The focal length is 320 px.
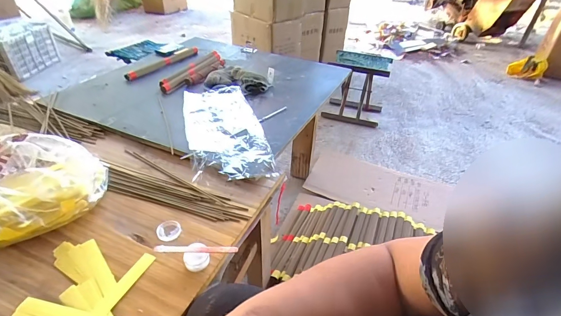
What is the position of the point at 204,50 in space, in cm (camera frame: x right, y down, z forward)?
(-29.6, -41.7, 123.1)

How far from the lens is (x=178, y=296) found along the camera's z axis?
0.439 meters

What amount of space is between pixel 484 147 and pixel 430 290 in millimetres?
1516

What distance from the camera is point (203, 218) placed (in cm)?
55.4

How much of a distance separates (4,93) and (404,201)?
2.093 metres

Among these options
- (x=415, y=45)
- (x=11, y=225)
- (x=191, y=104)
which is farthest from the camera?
(x=415, y=45)

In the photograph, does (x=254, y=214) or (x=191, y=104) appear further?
(x=191, y=104)

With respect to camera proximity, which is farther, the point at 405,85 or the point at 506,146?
the point at 405,85

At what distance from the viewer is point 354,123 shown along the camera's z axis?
5.346 ft

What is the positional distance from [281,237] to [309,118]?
428 mm

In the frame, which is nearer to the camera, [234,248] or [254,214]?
[234,248]

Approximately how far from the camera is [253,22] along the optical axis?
1.907 m

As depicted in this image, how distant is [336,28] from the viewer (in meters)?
2.215

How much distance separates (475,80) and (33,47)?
114.80 inches

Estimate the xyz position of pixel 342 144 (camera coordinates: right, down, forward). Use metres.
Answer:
(0.302, -0.068, 1.548)

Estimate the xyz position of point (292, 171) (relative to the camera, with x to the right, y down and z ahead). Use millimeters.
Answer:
(48, 55, 1291)

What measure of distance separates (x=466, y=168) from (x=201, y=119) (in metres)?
1.177

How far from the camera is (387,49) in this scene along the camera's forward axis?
2.574 m

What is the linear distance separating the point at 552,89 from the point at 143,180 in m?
2.550

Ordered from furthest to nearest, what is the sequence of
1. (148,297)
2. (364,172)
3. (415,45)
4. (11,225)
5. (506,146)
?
(415,45) > (506,146) > (364,172) > (11,225) > (148,297)

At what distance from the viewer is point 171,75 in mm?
971

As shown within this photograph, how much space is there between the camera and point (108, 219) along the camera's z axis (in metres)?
0.544

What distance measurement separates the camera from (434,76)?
7.196 ft
